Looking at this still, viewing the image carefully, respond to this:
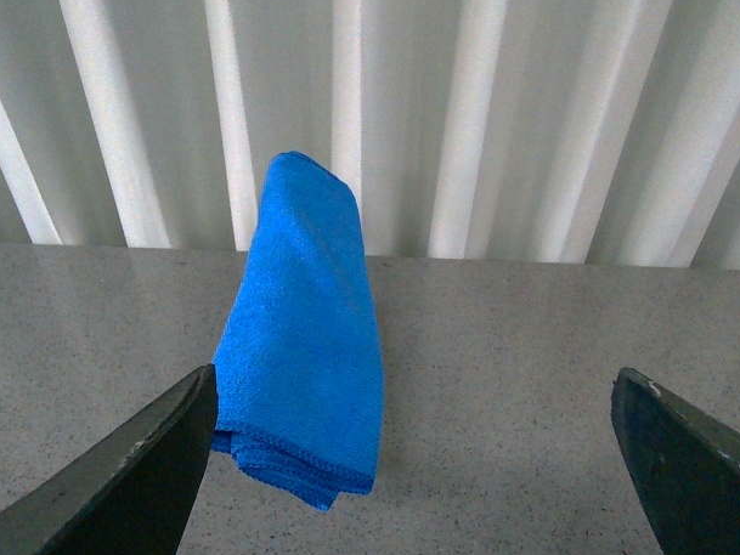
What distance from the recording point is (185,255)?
2.246 feet

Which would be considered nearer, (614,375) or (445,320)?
(614,375)

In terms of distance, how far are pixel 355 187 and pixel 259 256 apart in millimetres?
301

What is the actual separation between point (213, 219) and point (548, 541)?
23.03 inches

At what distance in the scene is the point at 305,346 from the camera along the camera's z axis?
307 mm

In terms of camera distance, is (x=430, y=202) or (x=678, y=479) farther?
(x=430, y=202)

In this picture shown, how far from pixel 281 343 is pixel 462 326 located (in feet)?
1.05

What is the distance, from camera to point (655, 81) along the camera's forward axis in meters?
0.61

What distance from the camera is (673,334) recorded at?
0.58m

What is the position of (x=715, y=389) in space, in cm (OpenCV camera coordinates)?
(35.8, 11.6, 50.0)

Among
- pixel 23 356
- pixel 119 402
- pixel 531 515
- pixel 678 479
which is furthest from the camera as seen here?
pixel 23 356

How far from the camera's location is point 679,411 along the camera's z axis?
0.274 ft

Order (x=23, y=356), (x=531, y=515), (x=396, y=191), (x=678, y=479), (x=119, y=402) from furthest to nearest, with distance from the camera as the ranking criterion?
(x=396, y=191) > (x=23, y=356) > (x=119, y=402) > (x=531, y=515) > (x=678, y=479)

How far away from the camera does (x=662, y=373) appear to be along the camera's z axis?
20.32 inches

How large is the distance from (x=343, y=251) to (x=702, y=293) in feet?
1.77

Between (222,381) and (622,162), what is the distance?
62.8 centimetres

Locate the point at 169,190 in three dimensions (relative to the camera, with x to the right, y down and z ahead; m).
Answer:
(-0.275, -0.120, 0.663)

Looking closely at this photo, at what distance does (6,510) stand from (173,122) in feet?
2.12

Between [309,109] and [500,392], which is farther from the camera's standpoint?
[309,109]

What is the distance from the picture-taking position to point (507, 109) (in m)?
0.61

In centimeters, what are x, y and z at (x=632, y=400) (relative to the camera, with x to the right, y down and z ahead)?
(5.1, 2.4, 9.3)

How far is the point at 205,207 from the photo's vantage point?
2.313 ft

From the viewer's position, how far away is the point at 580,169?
0.64m
